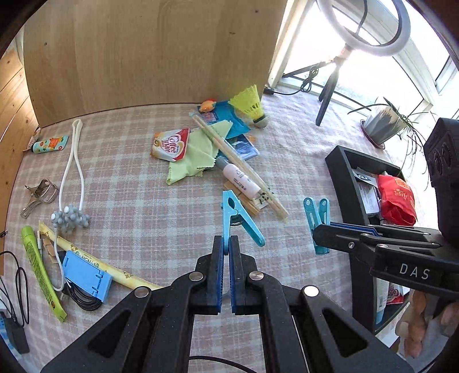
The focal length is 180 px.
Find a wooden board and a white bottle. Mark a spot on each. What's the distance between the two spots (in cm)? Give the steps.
Wooden board: at (125, 71), depth: about 22.1 cm
White bottle: at (233, 174), depth: about 22.6 cm
Gap in the image plane: about 27.5 cm
Depth gap = 22.6 - 22.1 = 0.5 cm
Straight-line distance = sqrt(gap in the image plane^2 + depth gap^2) = sqrt(27.5^2 + 0.5^2) = 27.5 cm
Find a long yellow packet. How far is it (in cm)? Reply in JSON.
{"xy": [131, 281], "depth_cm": 16.1}
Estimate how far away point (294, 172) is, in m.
0.282
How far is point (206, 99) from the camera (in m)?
0.309
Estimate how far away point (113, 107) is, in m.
0.270
